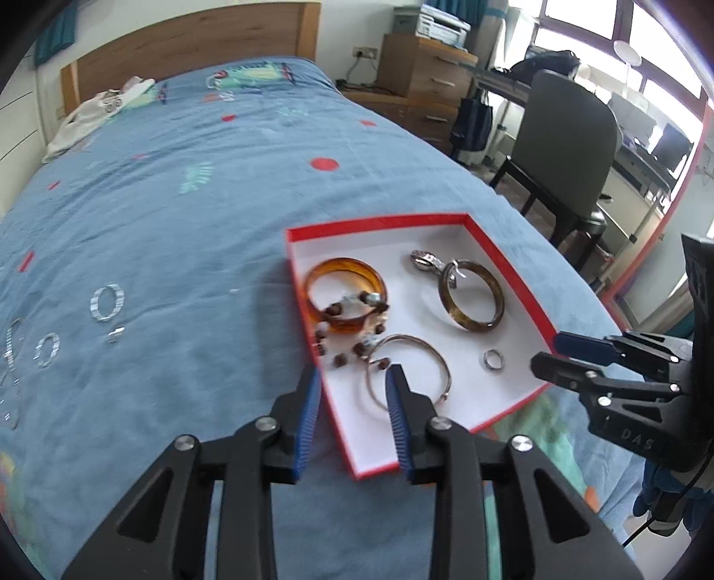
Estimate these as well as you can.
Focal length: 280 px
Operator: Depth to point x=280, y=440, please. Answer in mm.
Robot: approximately 72 mm
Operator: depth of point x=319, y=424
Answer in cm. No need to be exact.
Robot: approximately 17 cm
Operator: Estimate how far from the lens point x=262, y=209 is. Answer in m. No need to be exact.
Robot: approximately 0.30 m
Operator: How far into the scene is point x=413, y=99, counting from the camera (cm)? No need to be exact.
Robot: approximately 127 cm
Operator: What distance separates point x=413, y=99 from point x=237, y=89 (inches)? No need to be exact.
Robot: approximately 40 in
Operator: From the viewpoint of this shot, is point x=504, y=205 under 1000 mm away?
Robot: yes
